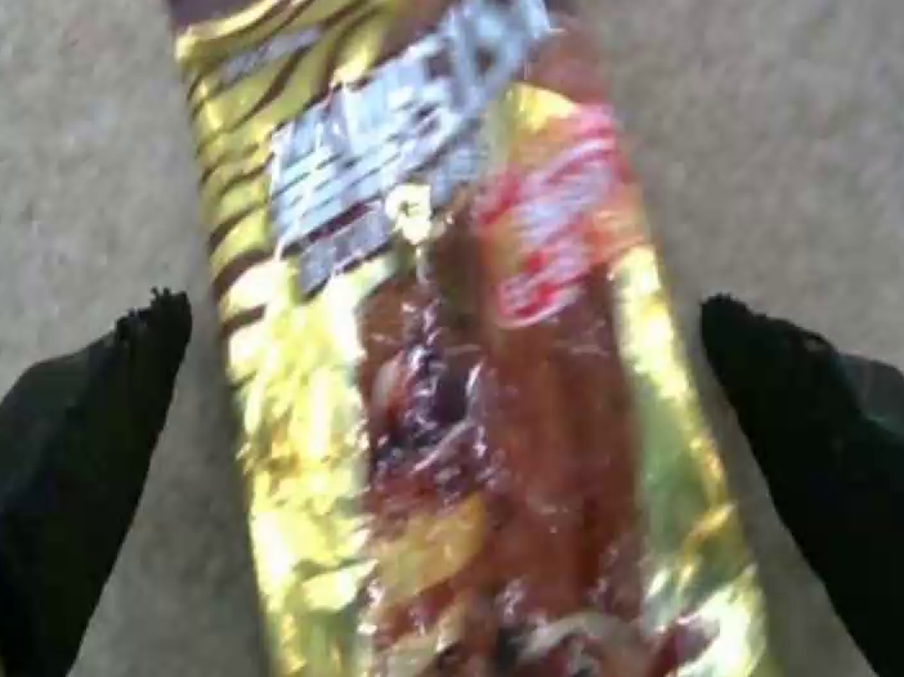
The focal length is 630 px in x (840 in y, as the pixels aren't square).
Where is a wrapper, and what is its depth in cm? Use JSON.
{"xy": [496, 533], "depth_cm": 10.6}
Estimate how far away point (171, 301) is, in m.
0.122
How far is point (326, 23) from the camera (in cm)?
13.2
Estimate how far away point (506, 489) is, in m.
0.107
